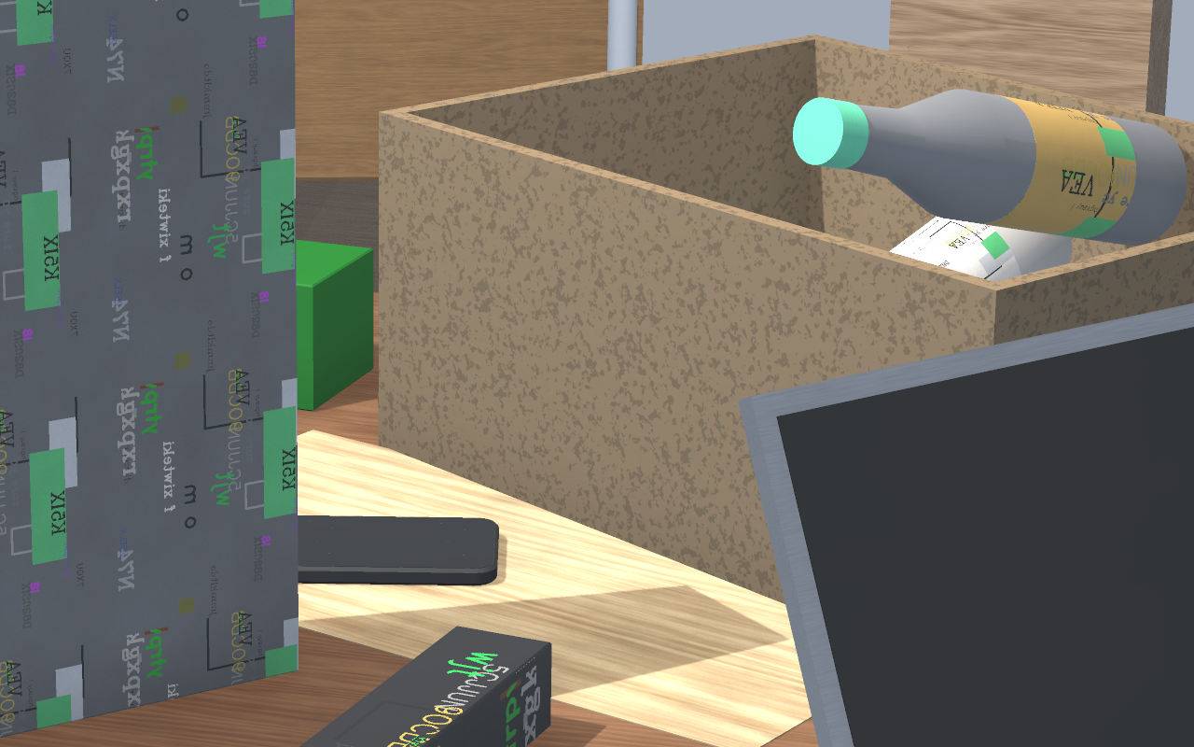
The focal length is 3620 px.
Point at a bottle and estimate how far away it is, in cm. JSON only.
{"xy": [1007, 162], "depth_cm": 164.6}
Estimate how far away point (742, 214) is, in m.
1.578
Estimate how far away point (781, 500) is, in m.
1.273
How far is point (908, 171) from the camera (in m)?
1.629
